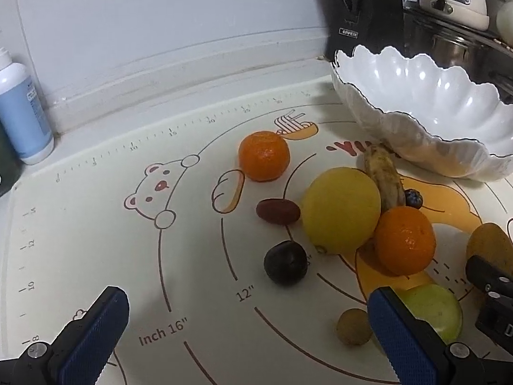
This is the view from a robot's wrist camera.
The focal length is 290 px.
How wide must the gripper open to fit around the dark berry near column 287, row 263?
0.028 metres
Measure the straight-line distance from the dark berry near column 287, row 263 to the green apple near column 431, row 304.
0.091 metres
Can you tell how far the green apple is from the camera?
0.127 metres
